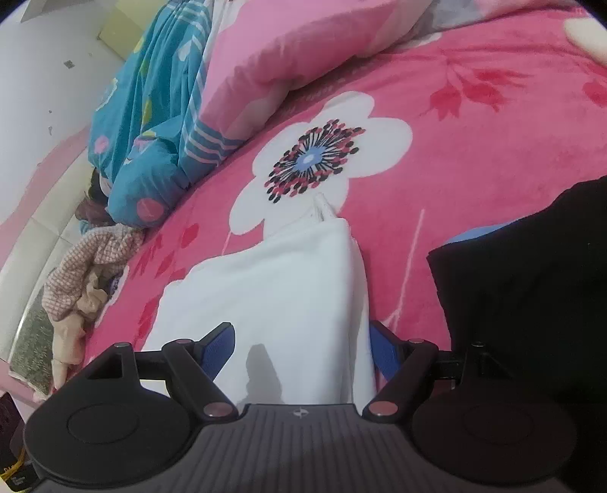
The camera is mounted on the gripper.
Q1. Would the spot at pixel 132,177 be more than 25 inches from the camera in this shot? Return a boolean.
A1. False

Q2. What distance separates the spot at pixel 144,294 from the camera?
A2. ~16 inches

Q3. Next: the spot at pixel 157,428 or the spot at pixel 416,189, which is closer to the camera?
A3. The spot at pixel 157,428

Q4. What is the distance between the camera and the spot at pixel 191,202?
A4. ~19 inches

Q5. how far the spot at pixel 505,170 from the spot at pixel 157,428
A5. ~9 inches

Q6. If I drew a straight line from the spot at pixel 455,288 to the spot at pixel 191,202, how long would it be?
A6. ~19 inches

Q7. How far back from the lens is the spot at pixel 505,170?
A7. ~6 inches

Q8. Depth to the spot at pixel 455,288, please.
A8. ~4 inches

